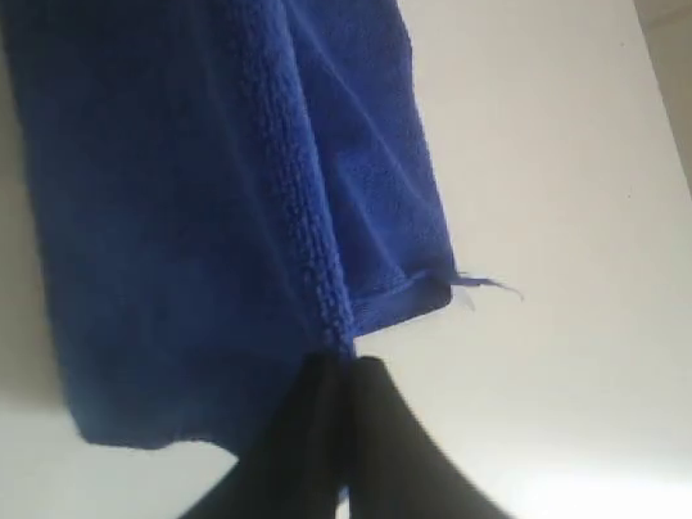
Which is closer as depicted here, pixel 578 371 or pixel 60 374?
pixel 60 374

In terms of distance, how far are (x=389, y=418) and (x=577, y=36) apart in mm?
438

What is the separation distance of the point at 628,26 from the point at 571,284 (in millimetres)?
242

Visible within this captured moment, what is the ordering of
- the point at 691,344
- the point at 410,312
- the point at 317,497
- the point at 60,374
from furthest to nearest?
the point at 691,344 > the point at 410,312 > the point at 60,374 > the point at 317,497

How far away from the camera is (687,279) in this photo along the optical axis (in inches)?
19.71

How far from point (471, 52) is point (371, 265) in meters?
0.167

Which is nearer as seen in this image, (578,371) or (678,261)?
(578,371)

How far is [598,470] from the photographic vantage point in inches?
15.55

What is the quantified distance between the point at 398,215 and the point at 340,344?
19.9cm

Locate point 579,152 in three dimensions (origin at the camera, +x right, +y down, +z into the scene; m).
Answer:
(0.160, -0.074, 0.434)

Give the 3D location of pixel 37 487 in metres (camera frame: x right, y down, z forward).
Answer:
(-0.100, 0.074, 0.210)

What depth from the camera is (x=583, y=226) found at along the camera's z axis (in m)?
0.424

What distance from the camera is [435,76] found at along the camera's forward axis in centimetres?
35.5

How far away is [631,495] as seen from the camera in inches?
16.19

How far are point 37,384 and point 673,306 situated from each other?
1.434 feet

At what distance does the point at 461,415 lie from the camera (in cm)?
33.1

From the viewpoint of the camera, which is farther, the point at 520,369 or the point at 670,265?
the point at 670,265

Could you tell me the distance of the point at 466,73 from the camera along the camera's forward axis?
372 mm

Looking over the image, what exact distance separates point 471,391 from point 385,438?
26.2cm

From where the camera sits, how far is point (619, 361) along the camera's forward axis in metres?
0.426

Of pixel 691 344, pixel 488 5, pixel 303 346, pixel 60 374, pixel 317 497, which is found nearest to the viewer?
pixel 317 497

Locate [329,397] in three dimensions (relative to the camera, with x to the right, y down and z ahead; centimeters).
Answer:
(-0.3, 2.1, 9.8)

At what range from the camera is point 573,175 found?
426mm
